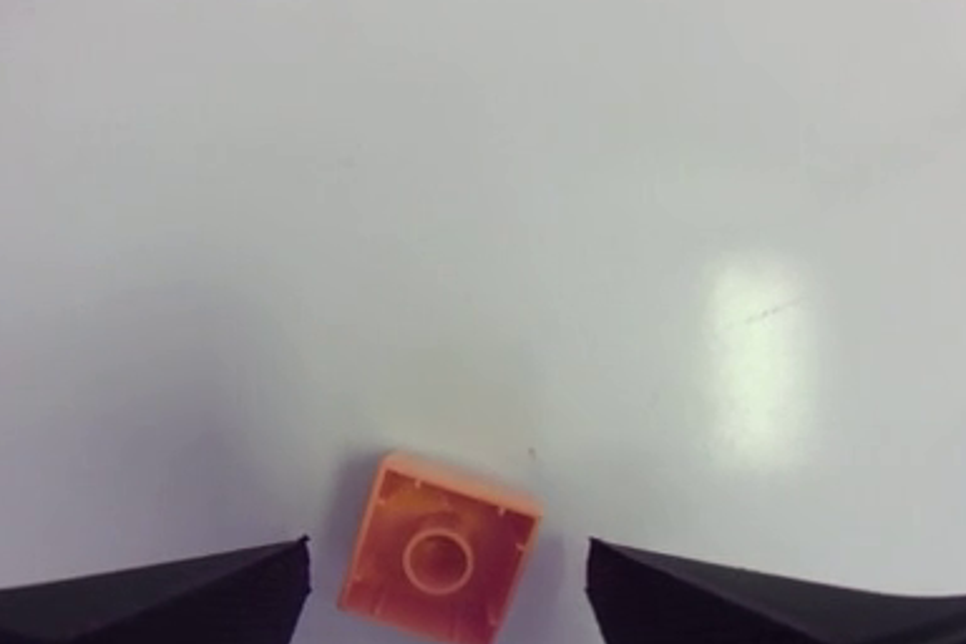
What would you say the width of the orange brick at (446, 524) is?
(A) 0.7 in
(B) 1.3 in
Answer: B
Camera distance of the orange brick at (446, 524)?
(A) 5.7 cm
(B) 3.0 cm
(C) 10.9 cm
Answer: C
